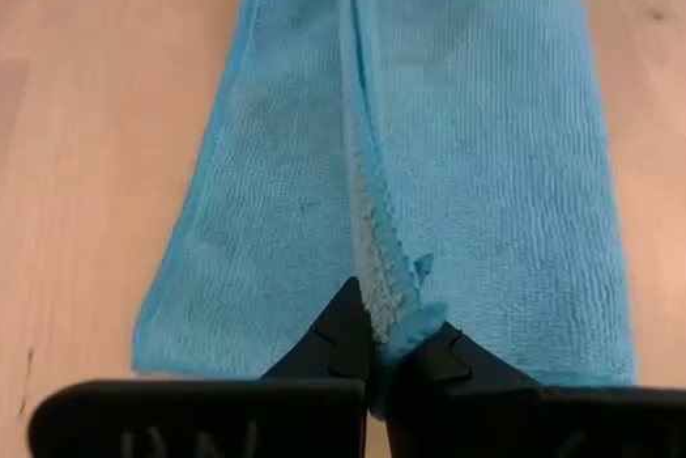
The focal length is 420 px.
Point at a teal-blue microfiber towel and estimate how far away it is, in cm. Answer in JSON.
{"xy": [403, 169], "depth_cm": 16.5}
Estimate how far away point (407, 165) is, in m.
0.166
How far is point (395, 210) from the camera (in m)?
0.160
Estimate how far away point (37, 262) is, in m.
0.158
